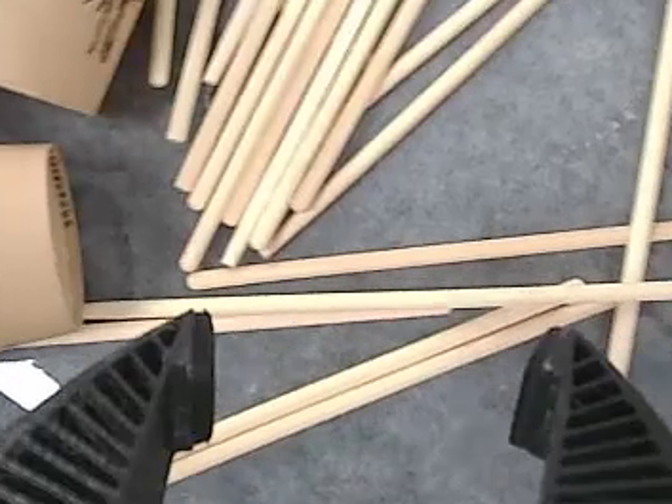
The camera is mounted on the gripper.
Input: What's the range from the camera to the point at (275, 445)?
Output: 26cm
